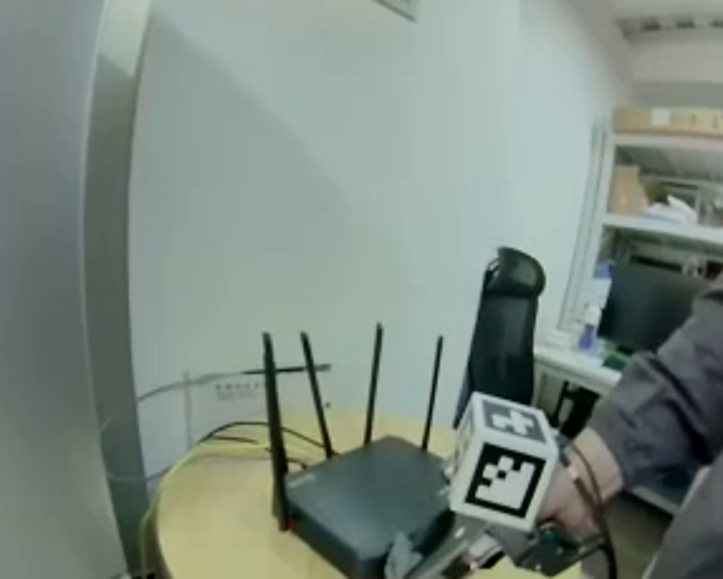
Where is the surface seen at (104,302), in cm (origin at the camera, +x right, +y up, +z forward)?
(-40.0, 0.2, 54.5)

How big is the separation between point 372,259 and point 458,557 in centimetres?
65.9

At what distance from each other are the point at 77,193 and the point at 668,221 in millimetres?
2084

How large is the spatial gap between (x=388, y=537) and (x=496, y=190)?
1.030m

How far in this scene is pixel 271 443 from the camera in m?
0.345

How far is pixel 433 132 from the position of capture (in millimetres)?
914

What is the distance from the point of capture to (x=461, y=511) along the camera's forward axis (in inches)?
9.36

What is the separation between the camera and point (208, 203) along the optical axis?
24.76 inches

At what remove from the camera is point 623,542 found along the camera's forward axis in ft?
4.255

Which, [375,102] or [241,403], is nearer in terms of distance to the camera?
[241,403]

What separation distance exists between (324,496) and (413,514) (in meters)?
0.105

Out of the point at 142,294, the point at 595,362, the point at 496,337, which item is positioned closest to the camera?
the point at 142,294

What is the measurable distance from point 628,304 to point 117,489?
6.175ft

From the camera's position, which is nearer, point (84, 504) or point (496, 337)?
point (84, 504)

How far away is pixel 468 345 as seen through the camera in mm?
1099

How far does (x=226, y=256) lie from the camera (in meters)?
0.655

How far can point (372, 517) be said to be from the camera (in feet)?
1.171

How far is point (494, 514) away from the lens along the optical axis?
233 mm

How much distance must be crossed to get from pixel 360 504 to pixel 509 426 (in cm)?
21.5

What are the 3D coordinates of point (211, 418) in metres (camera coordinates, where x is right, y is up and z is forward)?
(-0.284, -0.228, 0.651)

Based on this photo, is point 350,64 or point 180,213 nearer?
point 180,213

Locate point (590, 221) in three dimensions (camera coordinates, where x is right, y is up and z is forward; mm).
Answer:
(1119, 392, 1816)

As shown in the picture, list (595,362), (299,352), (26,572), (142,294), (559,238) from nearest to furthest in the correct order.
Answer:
(26,572), (142,294), (299,352), (595,362), (559,238)
